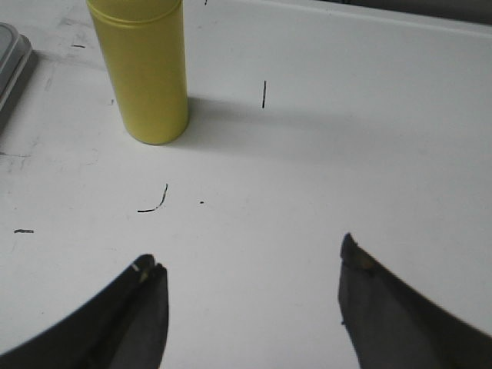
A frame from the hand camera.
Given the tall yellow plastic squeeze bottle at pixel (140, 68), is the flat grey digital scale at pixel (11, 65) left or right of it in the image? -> left
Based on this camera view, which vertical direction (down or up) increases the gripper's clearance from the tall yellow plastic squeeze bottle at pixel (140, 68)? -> down
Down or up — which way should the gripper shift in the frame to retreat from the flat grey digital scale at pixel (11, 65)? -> down
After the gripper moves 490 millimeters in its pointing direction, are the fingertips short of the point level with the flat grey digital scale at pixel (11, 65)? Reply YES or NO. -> NO
